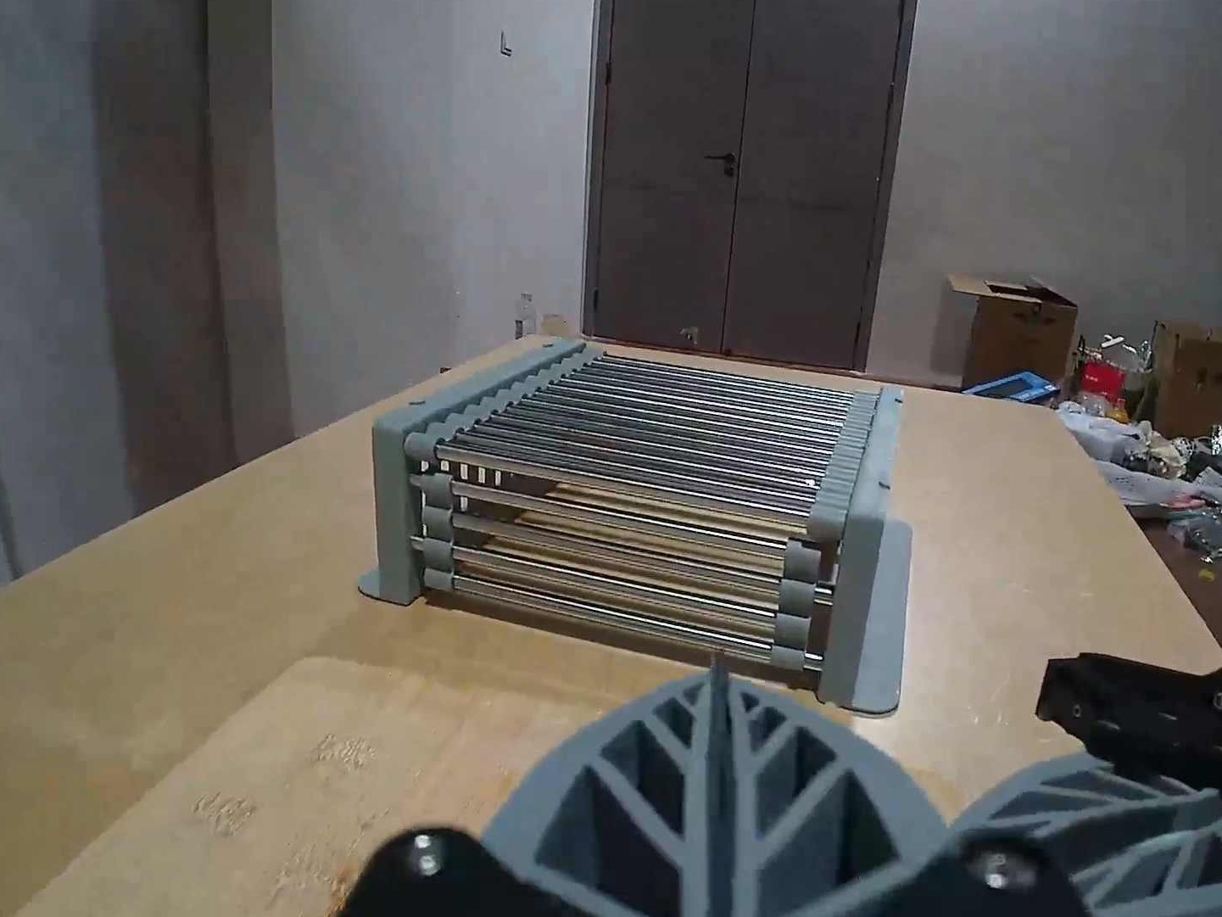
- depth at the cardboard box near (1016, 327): 349 cm.
